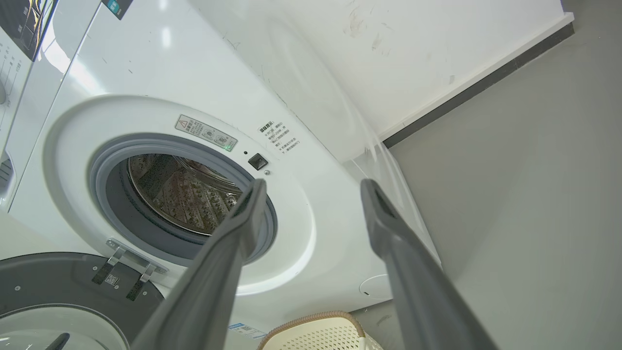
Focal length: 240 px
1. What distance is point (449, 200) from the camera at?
Approximately 66 centimetres.
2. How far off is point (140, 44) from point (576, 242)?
Approximately 73 centimetres.
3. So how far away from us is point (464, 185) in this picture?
Approximately 65 centimetres.
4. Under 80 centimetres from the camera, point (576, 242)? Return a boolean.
True
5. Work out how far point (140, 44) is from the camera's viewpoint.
Approximately 25 centimetres.
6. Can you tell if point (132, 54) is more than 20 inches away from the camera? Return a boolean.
False
